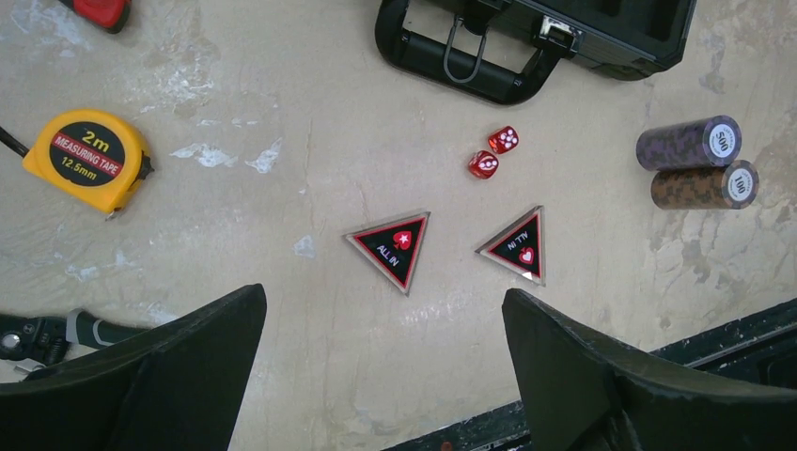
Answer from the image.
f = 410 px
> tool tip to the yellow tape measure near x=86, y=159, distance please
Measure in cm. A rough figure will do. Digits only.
23
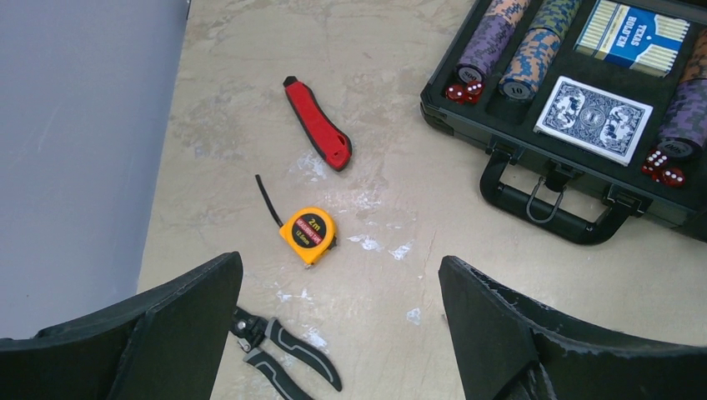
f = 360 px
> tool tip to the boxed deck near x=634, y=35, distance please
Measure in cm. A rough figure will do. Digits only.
42
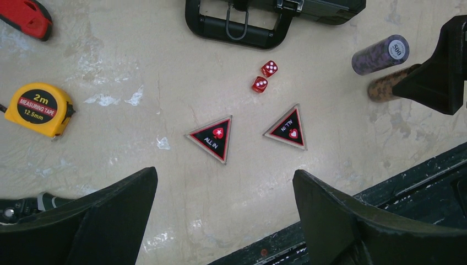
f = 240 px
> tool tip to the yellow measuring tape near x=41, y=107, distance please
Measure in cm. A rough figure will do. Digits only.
26
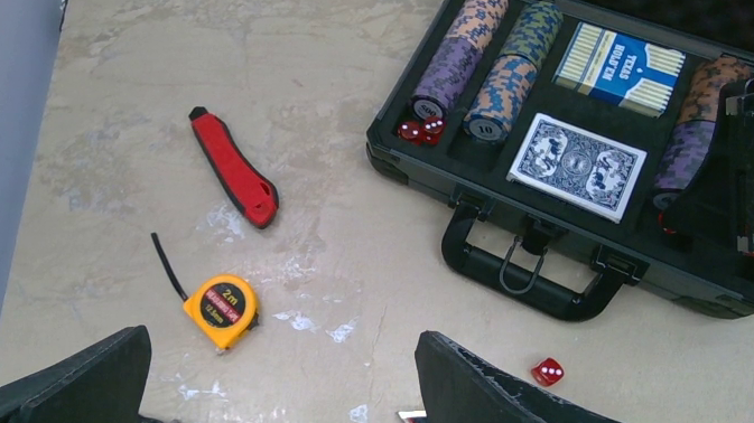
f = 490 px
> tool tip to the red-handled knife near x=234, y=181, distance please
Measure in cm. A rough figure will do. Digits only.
33
